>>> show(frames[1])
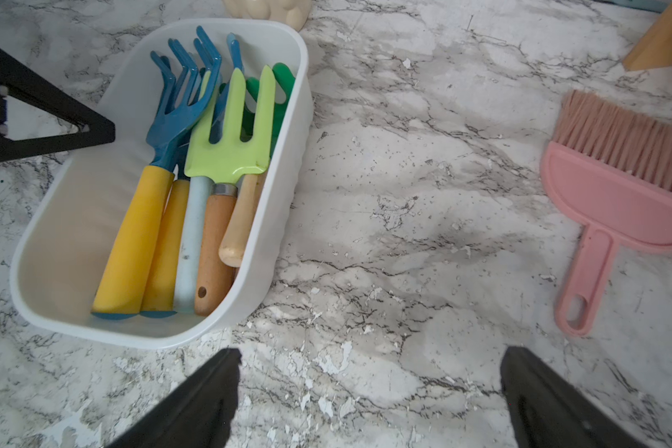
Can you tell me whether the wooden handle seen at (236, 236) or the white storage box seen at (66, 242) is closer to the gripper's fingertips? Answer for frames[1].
The wooden handle
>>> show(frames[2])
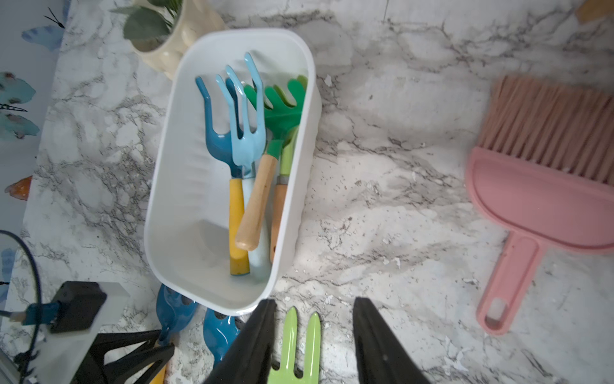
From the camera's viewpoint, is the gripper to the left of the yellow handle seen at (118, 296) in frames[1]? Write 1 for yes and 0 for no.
0
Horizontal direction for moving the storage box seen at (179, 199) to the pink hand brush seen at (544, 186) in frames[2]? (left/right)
Right
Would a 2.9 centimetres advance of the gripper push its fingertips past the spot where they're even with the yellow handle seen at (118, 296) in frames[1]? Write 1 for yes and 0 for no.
0
